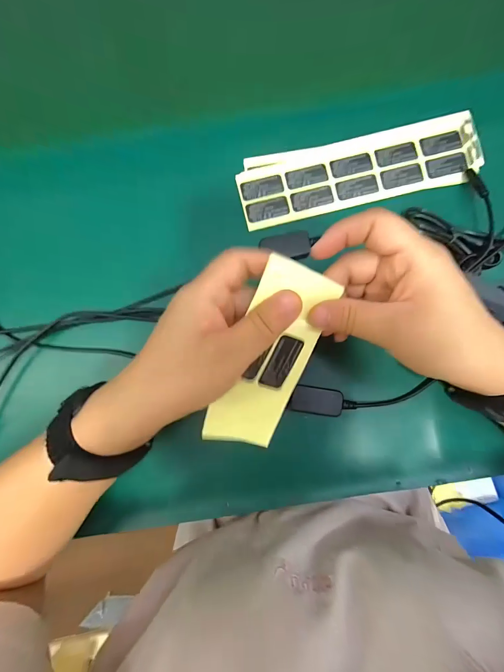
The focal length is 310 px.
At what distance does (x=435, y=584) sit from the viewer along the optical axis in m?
0.172

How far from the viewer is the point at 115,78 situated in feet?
2.056

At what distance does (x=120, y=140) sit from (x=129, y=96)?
3.42 inches

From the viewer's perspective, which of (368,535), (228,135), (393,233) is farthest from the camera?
(228,135)

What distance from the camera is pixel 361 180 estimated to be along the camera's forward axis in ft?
0.907

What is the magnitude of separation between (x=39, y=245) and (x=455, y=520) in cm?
123.0

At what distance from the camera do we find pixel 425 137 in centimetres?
27.5

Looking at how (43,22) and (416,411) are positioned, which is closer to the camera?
(416,411)

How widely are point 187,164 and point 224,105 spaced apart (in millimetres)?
159

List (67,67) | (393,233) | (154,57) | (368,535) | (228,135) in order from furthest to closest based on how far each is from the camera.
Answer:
(228,135), (154,57), (67,67), (368,535), (393,233)

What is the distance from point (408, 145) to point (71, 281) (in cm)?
61.4

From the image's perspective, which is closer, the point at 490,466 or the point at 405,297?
the point at 405,297

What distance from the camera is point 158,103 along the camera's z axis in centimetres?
68.7

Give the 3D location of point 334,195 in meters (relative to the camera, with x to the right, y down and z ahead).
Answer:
(0.073, -0.125, 0.276)

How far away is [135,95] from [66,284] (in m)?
0.429

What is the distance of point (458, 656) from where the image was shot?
140 millimetres

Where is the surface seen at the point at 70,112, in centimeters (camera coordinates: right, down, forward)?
(-34.2, -42.1, 58.4)

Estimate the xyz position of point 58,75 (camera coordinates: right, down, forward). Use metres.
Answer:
(-0.346, -0.466, 0.555)

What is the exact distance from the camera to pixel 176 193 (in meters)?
0.776

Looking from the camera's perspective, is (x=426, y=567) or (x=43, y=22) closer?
(x=426, y=567)

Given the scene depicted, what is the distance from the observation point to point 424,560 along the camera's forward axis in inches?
7.58

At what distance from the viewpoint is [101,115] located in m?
0.629
